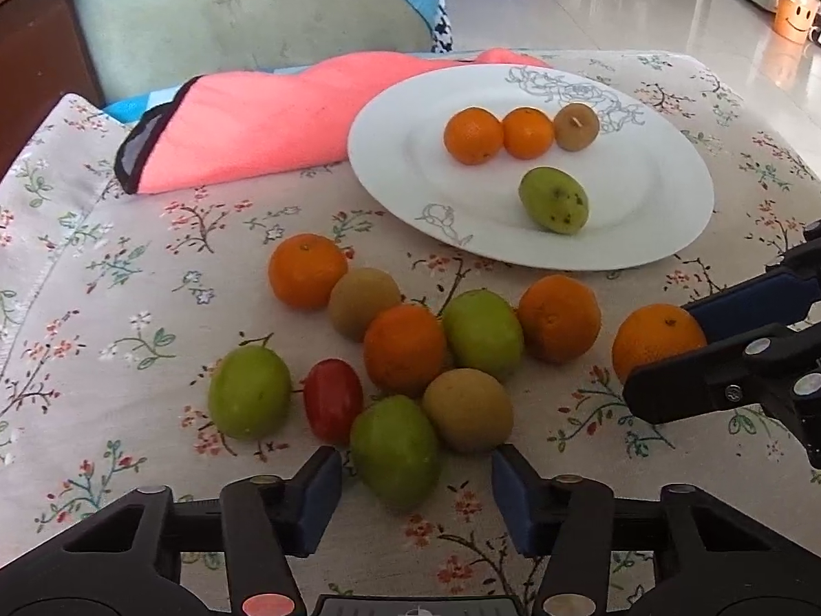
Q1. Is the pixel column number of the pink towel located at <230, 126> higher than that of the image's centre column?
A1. no

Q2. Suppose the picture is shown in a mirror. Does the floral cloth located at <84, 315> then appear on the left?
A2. no

